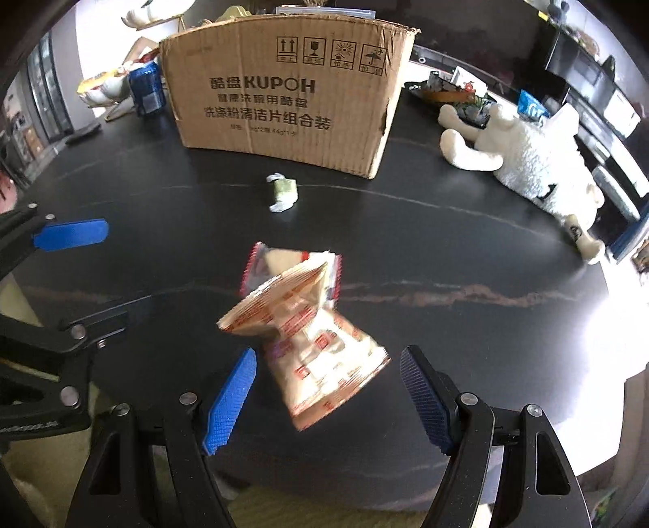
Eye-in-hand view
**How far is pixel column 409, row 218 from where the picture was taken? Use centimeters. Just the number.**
21.0

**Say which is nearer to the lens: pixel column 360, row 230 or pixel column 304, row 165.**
pixel column 360, row 230

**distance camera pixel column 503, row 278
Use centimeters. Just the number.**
19.0

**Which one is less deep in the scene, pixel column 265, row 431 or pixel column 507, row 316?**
pixel column 265, row 431

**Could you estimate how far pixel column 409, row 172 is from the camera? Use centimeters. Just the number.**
24.5

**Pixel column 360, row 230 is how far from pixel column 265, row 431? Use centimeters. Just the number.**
16.0

